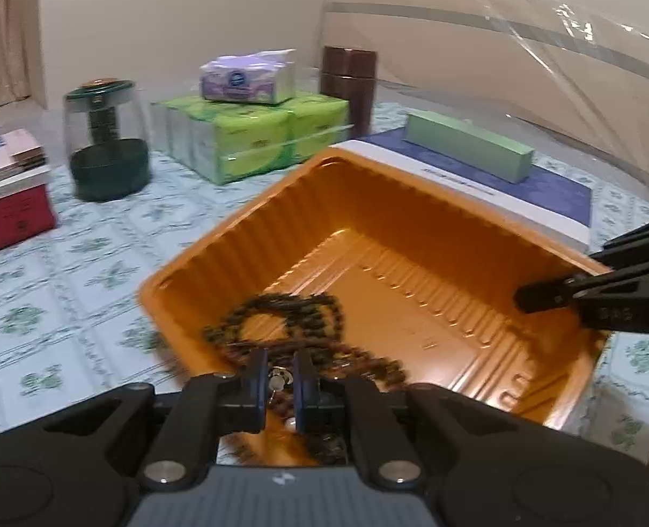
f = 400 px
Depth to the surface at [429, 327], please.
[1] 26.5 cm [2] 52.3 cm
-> [1]
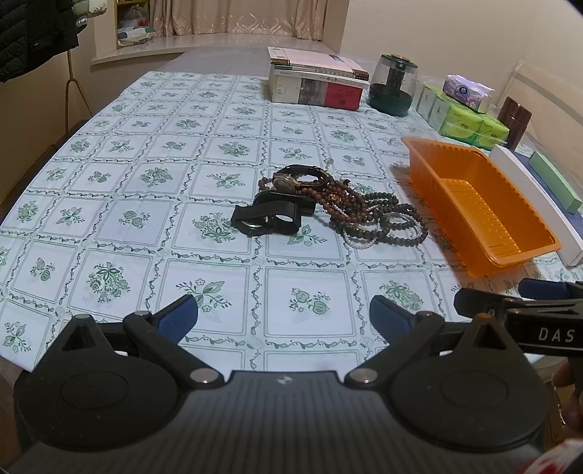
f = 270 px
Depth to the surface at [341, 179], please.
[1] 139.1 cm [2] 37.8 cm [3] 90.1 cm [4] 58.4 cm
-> [2]
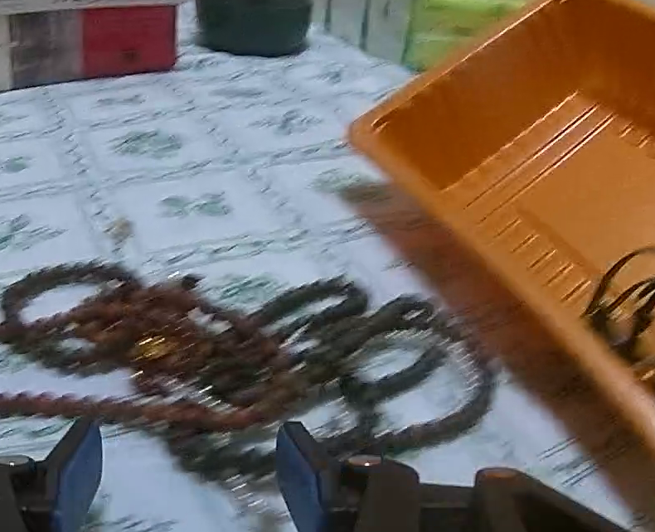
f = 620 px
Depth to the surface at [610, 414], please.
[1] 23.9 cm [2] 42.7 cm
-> [1]
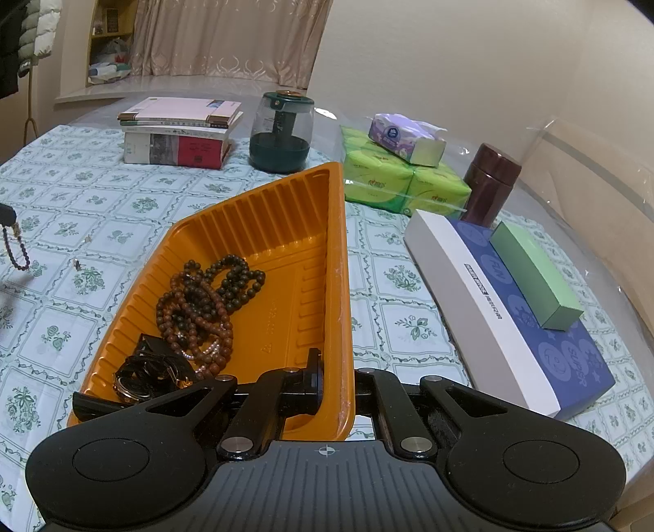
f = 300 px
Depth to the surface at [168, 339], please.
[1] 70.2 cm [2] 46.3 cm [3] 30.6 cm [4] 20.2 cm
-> [4]
